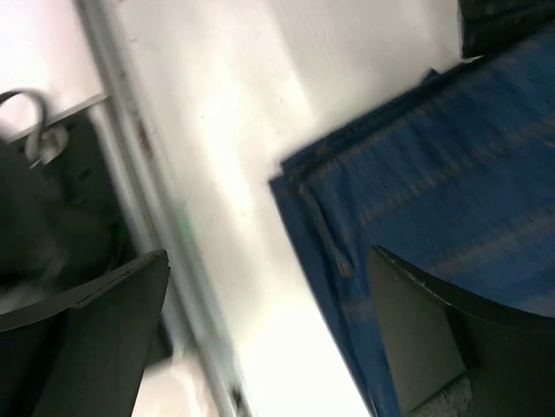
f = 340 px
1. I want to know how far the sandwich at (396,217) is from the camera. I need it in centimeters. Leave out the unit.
can't see any sandwich
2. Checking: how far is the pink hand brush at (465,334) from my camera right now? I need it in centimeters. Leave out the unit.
not in this picture
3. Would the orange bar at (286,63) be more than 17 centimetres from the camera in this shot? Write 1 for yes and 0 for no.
no orange bar visible
